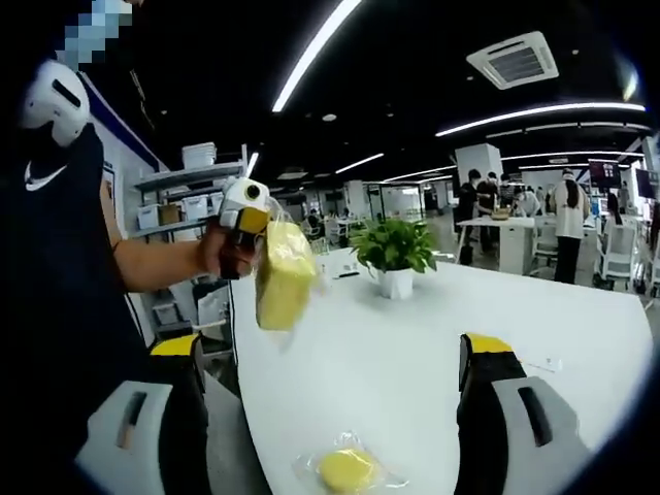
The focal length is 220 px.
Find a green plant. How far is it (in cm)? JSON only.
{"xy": [393, 244], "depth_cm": 76.0}
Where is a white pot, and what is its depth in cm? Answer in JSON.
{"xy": [395, 283], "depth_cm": 81.3}
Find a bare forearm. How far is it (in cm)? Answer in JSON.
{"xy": [155, 265], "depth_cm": 28.6}
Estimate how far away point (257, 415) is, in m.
0.329
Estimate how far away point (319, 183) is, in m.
6.039
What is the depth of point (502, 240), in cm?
231.6
